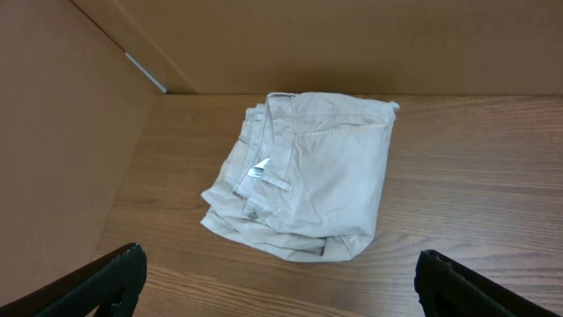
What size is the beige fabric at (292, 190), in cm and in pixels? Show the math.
Real span: about 27.5 cm
Endpoints: (280, 256), (311, 93)
Span in pixels = sqrt((311 - 280)^2 + (256 - 93)^2) = 166 px
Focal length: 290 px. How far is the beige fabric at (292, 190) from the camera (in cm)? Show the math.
Depth = focal length * real span / span in pixels = 290 * 27.5 / 166 = 48.0 cm
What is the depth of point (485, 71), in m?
0.441
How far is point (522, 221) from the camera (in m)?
0.403
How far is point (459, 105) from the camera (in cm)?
49.5
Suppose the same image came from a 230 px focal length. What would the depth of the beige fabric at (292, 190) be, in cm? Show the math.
Depth = focal length * real span / span in pixels = 230 * 27.5 / 166 = 38.1 cm
